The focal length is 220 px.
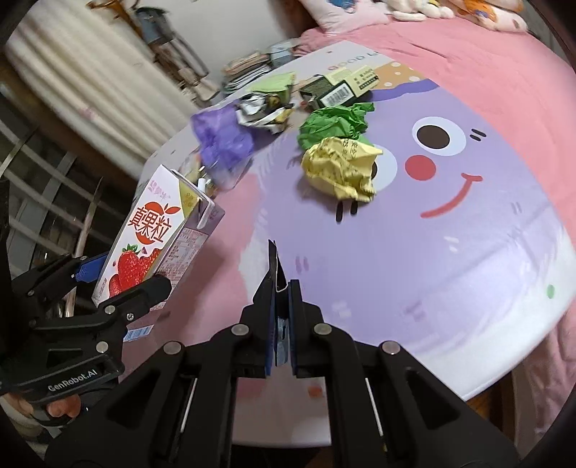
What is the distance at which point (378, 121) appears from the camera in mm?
232

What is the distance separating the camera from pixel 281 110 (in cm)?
28.4

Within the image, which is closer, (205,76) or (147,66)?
(147,66)

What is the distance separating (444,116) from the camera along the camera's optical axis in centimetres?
19.0

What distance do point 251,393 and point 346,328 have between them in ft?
0.355

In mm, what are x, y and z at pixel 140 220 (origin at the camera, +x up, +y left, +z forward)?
(4, 102, 136)

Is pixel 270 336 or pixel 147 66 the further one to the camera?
pixel 147 66

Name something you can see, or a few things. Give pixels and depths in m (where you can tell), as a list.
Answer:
- black card (274, 266)
- worktop (449, 252): 0.140 m

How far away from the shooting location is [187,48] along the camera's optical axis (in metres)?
0.802

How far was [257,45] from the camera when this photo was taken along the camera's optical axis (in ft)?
3.377

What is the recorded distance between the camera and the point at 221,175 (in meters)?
0.295

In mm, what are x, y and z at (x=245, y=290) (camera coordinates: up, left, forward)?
(-65, 37, 214)

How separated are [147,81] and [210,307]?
862 mm

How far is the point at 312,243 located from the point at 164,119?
0.815 meters

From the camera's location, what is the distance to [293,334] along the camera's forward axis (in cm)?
7.1

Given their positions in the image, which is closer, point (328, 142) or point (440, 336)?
point (440, 336)

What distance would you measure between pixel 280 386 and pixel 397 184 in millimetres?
212

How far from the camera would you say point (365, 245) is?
180mm
